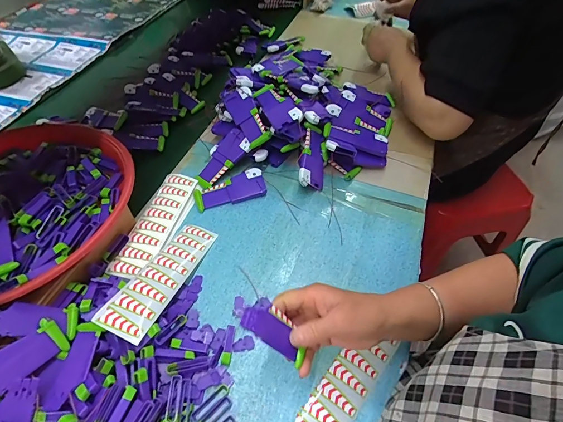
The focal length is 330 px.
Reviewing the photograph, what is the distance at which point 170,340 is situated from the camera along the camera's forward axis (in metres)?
0.401

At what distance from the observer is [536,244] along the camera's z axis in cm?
38.6

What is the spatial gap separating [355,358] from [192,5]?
1.258 meters

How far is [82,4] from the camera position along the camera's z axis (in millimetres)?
1083

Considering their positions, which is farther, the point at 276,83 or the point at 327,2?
the point at 327,2

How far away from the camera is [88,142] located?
0.533m

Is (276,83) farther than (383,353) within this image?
Yes

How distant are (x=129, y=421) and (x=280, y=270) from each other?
244 millimetres

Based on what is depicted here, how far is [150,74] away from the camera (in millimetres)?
768

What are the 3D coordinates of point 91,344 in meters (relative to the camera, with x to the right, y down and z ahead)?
(-0.209, 0.148, 0.365)

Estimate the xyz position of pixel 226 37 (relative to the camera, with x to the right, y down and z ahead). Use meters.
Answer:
(-0.151, -0.472, 0.900)

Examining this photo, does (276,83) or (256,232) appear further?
(276,83)

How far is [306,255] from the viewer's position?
1.617ft

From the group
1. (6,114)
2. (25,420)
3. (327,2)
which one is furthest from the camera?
(327,2)

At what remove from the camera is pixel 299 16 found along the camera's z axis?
1049 millimetres

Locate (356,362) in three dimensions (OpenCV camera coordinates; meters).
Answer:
(0.089, 0.180, 0.393)

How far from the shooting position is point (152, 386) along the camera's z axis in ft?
1.178

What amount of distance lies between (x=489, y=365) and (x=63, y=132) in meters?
0.635

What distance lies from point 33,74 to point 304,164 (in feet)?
2.422

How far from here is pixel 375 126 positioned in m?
0.628

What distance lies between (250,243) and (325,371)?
0.206 m

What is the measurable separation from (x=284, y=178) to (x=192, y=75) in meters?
0.391

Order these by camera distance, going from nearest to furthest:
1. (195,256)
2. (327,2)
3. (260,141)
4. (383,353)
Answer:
(383,353) → (195,256) → (260,141) → (327,2)
